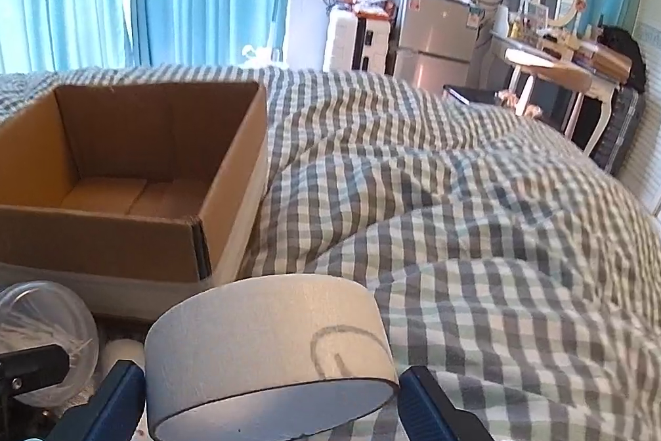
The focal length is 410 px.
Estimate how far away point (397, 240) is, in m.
0.299
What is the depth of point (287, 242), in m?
0.317
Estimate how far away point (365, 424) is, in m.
0.158
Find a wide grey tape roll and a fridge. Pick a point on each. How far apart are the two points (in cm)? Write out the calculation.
Wide grey tape roll: at (267, 359), depth ≈ 8.8 cm
Fridge: at (435, 27), depth ≈ 161.4 cm
Gap across the image ≈ 138.8 cm
Depth gap = 161.4 − 8.8 = 152.6 cm
Distance = √(gap across the image² + depth gap²) = √(138.8² + 152.6²) = 206.3 cm
